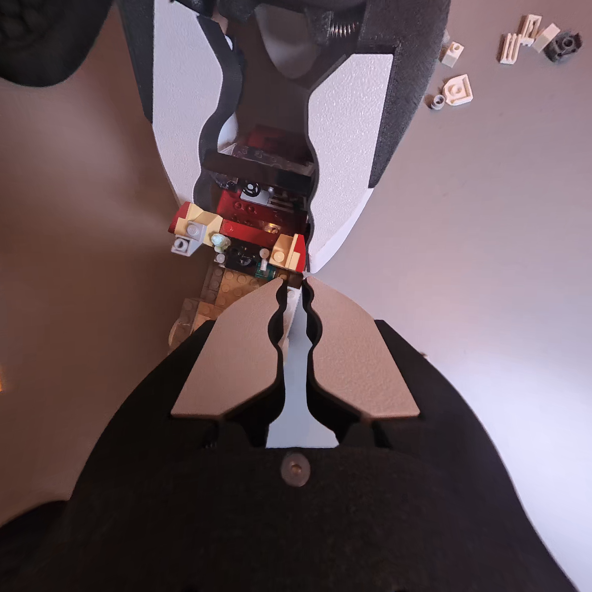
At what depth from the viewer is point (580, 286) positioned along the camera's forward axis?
0.153 m

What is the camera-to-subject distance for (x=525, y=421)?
0.508ft

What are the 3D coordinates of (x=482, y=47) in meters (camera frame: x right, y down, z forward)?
(0.119, -0.158, 0.158)

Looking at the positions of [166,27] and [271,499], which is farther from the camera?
[166,27]

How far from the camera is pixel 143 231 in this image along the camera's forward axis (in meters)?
0.178

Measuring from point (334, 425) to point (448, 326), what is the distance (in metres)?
0.124

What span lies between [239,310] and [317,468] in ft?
0.211

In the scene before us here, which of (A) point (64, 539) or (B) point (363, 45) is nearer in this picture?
(A) point (64, 539)

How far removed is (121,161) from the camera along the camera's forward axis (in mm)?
180

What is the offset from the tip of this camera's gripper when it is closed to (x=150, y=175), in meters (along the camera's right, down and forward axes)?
(-0.105, -0.078, 0.034)

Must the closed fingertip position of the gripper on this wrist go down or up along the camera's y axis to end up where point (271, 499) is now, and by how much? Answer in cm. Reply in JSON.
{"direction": "down", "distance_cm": 4.6}

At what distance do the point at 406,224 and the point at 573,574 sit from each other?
0.238 meters

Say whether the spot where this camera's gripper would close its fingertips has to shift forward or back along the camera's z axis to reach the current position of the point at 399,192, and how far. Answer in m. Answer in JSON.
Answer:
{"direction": "forward", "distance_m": 0.019}

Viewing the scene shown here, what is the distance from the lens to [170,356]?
80mm

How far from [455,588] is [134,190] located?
0.764ft

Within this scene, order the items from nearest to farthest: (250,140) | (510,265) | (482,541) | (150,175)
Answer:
1. (482,541)
2. (250,140)
3. (510,265)
4. (150,175)

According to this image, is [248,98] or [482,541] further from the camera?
[248,98]

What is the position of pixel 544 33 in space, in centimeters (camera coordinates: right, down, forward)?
(14.8, -15.6, 14.8)

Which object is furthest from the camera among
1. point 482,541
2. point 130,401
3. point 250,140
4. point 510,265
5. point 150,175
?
point 150,175

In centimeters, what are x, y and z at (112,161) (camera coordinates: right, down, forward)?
(-13.4, -9.8, 18.1)

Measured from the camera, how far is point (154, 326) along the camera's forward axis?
177 millimetres

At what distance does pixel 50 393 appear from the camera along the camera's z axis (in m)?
0.184

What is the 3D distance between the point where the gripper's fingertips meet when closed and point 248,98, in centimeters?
13.5

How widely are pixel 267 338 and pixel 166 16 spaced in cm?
11.4

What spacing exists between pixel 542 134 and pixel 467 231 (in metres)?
0.074

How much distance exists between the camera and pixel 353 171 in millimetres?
100

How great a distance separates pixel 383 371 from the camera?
7.5cm
